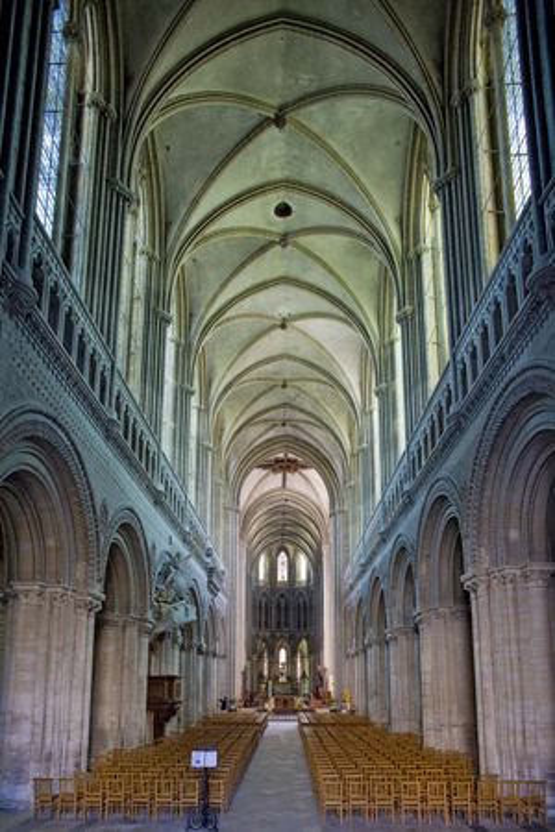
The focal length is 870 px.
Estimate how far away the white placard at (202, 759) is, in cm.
1189.1
